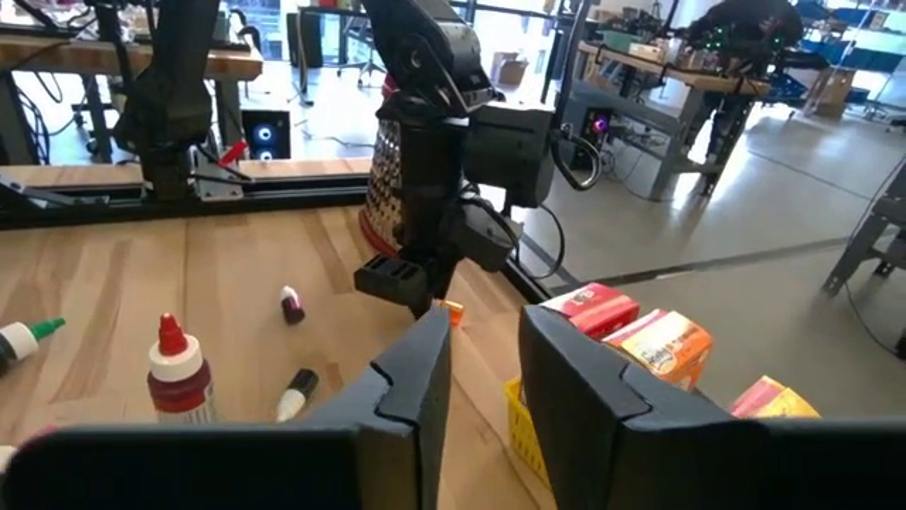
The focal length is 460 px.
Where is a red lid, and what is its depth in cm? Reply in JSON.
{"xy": [171, 339], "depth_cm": 26.8}
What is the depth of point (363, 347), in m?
0.433
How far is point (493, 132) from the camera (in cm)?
36.5
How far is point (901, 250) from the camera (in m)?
2.299
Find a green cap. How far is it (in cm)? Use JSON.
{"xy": [43, 330], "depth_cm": 36.9}
